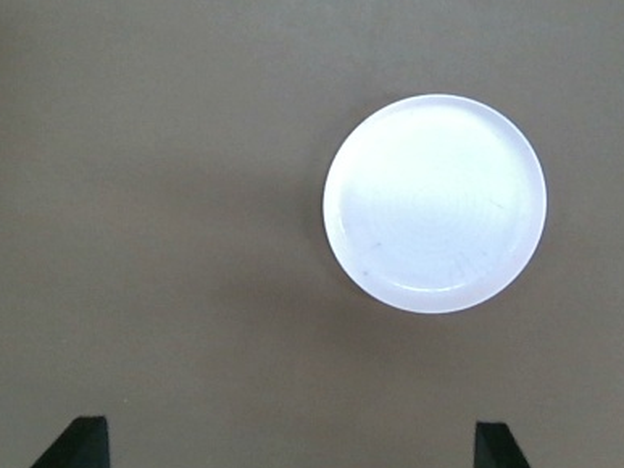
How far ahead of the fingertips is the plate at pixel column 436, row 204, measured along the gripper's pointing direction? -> 0.368 m
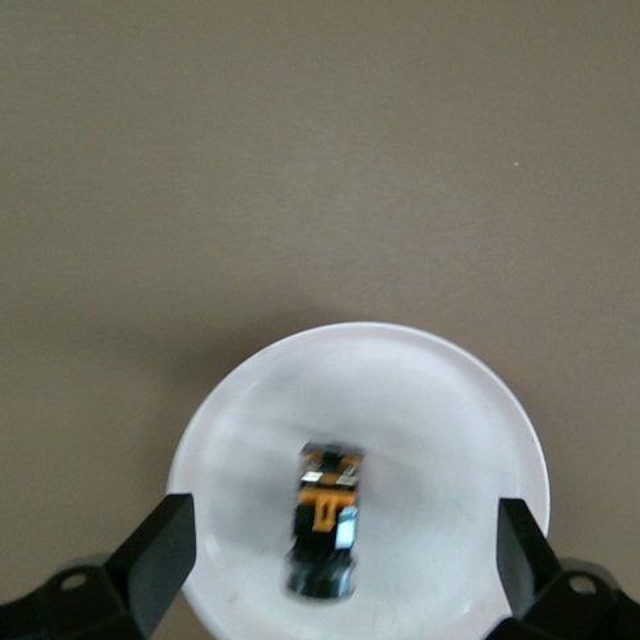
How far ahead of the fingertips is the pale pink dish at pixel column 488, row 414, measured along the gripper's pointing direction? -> 0.091 m
